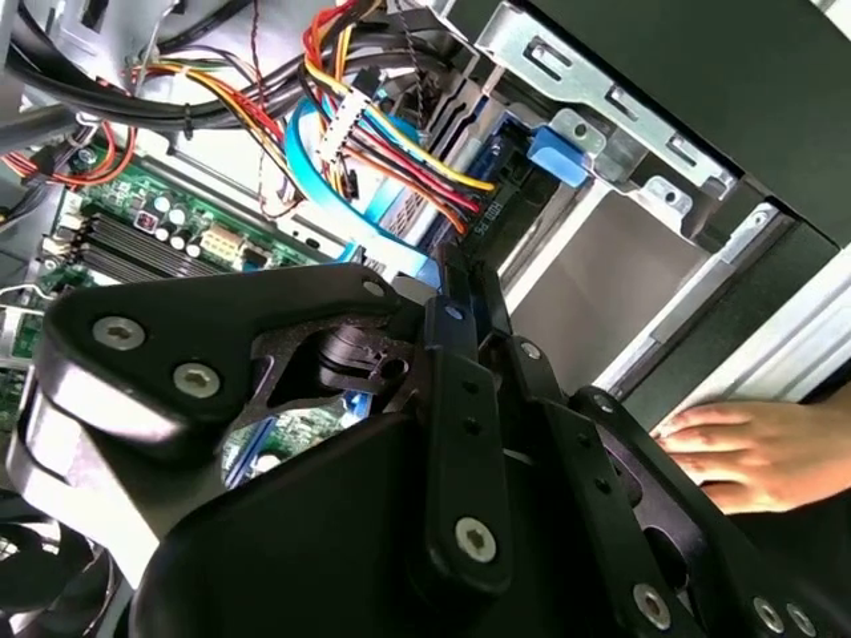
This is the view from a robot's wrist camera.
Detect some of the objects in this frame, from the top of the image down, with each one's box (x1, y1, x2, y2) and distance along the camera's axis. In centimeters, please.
black cable: [157, 0, 253, 54], 25.8 cm
white cable connector: [316, 89, 371, 163], 13.2 cm
blue flat cable: [285, 100, 428, 276], 15.6 cm
blue plastic latch: [528, 126, 588, 187], 14.4 cm
green motherboard: [0, 165, 344, 469], 29.2 cm
black cable: [0, 183, 51, 233], 27.4 cm
blue flat cable: [225, 417, 277, 489], 37.7 cm

